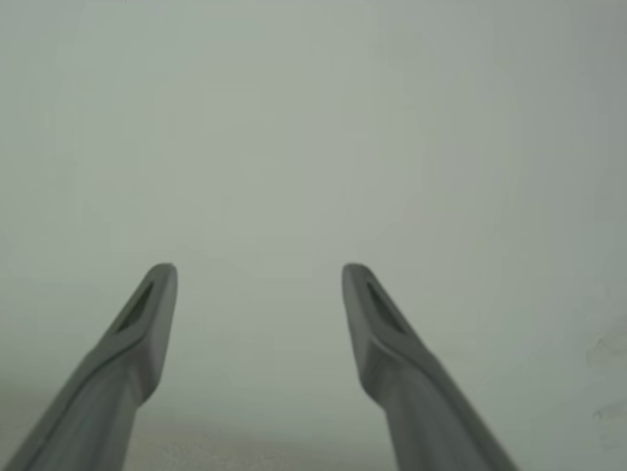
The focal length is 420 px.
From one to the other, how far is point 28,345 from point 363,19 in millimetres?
674

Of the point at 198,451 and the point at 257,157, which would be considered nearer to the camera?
the point at 198,451

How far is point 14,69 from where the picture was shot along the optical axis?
54.5 centimetres

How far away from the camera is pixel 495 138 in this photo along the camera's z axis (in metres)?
0.519

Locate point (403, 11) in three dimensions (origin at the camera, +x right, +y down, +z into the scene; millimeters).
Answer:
(101, -258, 505)

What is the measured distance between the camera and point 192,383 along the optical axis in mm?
593

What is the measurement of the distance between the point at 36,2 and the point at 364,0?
1.437 feet

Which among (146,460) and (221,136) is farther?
(221,136)

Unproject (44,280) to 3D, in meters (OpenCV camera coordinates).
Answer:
(-0.410, 0.067, 0.588)

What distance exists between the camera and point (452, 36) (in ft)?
1.659

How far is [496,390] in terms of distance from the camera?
0.561m

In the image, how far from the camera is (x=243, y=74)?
1.728 ft

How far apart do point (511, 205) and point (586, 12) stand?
0.219m

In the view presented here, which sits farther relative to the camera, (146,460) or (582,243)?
(582,243)

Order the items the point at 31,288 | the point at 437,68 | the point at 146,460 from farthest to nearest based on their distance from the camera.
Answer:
the point at 31,288 → the point at 437,68 → the point at 146,460

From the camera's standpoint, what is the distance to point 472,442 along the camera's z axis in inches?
2.64

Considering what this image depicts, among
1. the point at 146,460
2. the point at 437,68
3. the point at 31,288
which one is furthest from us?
the point at 31,288

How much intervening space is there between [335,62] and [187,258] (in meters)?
0.315

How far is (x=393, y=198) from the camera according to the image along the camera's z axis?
21.14 inches

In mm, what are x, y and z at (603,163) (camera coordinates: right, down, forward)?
(325, -81, 515)

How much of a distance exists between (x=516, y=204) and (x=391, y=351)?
501 millimetres

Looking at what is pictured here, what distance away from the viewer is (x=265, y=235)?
1.822 ft

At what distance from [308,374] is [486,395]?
230 mm
